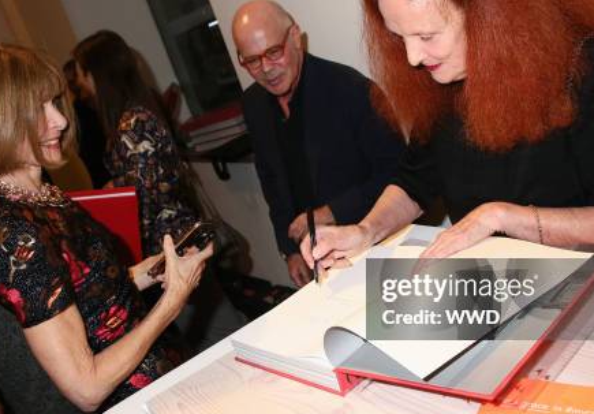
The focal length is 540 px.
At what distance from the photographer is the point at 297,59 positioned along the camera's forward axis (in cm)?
202

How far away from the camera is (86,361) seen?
1.14m

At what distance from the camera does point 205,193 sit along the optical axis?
12.7 feet

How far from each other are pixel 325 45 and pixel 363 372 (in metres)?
1.57

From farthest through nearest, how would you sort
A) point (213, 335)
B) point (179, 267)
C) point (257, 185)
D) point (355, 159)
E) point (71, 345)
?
1. point (257, 185)
2. point (213, 335)
3. point (355, 159)
4. point (179, 267)
5. point (71, 345)

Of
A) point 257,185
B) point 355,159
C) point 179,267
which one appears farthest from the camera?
point 257,185

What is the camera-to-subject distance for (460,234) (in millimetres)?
985

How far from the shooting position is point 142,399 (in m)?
0.98

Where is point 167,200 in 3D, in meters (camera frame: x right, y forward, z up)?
(-0.51, 2.13, 0.03)

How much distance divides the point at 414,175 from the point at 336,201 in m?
0.56

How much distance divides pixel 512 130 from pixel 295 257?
116 centimetres

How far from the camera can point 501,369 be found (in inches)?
25.3

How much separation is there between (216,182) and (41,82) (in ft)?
8.23

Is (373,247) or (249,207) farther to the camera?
(249,207)

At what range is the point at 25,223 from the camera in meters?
1.15

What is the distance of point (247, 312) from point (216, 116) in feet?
3.89

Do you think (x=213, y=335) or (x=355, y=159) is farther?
(x=213, y=335)

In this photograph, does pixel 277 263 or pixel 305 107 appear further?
pixel 277 263

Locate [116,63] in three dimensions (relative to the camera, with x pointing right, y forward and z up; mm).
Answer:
(-782, 2329, 622)

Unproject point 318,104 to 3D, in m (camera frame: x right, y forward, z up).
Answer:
(0.08, 2.01, 0.38)

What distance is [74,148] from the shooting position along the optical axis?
1571 mm

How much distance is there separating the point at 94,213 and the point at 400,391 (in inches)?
43.2

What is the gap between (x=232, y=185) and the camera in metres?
3.56
